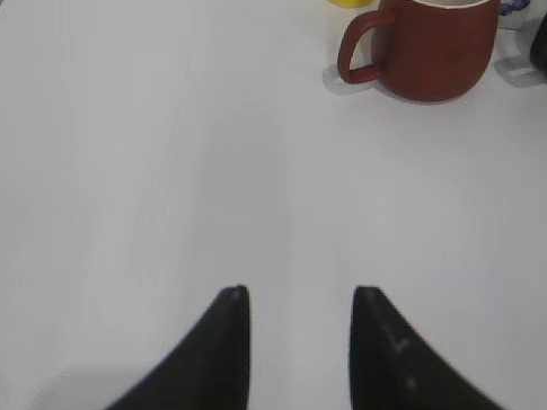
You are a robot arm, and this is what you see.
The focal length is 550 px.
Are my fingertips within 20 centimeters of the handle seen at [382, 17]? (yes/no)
No.
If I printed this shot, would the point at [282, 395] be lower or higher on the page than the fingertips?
Lower.
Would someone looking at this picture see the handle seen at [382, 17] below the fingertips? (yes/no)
No.
